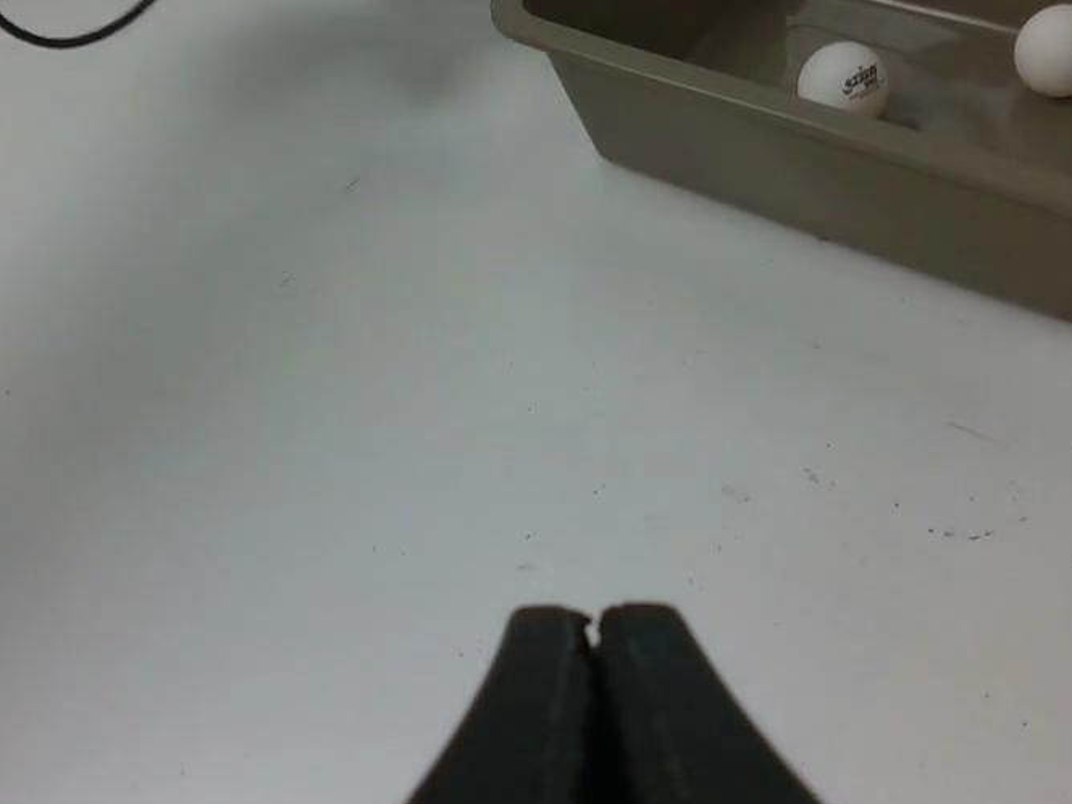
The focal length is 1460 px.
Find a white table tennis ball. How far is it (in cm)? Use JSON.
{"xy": [1064, 41], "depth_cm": 65.0}
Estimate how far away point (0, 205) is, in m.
0.742
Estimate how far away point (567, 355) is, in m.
0.610
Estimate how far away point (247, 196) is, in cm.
71.9
